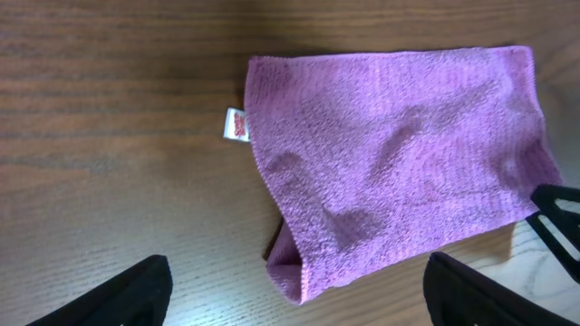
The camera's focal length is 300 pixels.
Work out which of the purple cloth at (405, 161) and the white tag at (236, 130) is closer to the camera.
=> The white tag.
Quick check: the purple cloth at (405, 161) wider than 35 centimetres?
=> No.
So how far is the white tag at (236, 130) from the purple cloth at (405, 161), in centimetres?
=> 13.3 centimetres.
